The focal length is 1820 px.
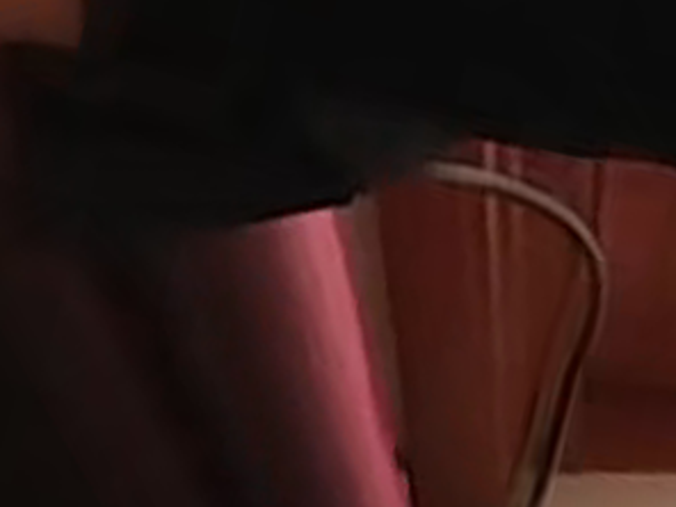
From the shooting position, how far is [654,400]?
1154 mm

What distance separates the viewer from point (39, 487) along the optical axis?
3.545 feet

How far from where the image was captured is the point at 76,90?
0.368 meters

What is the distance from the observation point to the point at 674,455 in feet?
3.808

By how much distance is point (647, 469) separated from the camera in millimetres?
1162

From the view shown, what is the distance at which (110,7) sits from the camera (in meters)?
0.347

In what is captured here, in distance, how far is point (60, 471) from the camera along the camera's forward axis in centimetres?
107.0
